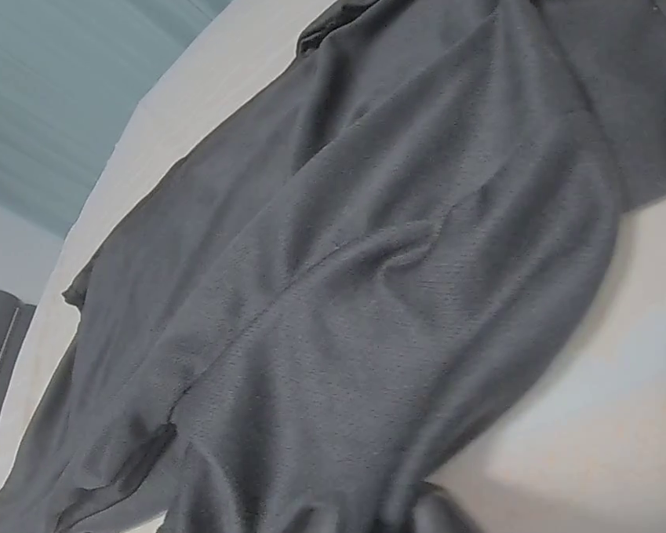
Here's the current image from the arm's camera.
> Can you tell me which is farther away, the spot at 24,396 or the spot at 267,470?
1) the spot at 267,470 2) the spot at 24,396
2
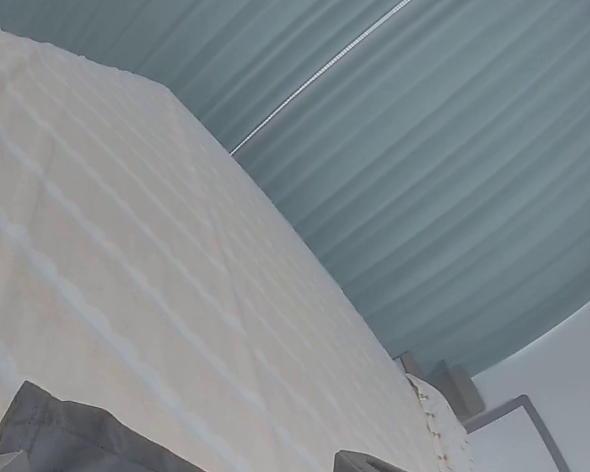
> Can you tell me which is farther away, the spot at 233,279 or the spot at 203,288?
1) the spot at 203,288 2) the spot at 233,279
2
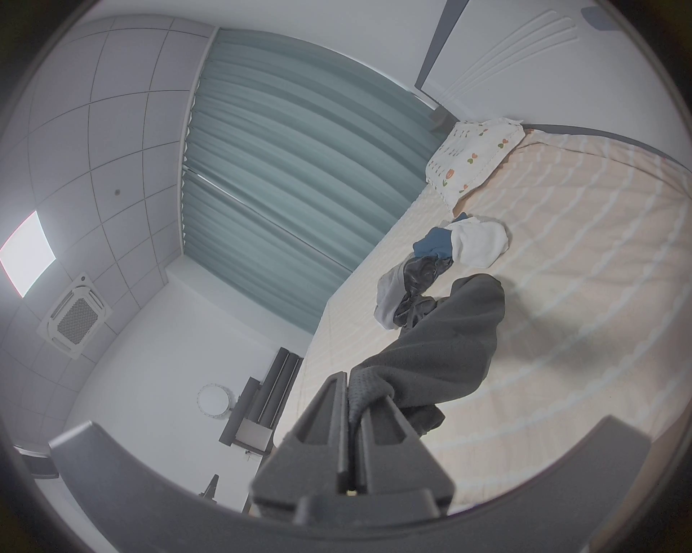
> Can you tell me which is farther away, the spot at 298,179 or the spot at 201,396?
1) the spot at 201,396 2) the spot at 298,179
1
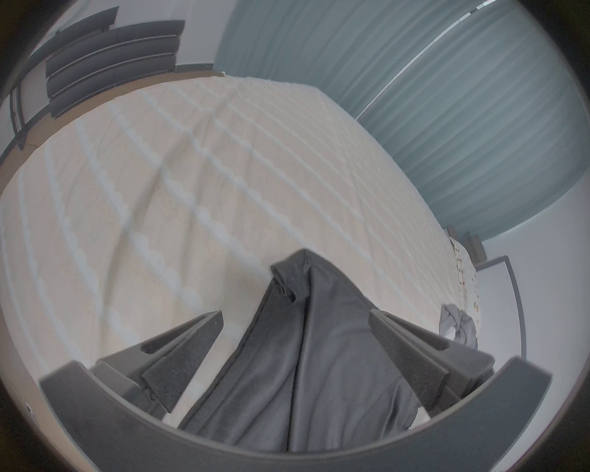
> Can you tell me which is farther away, the spot at 171,303 or the spot at 387,162?
1) the spot at 387,162 2) the spot at 171,303
1
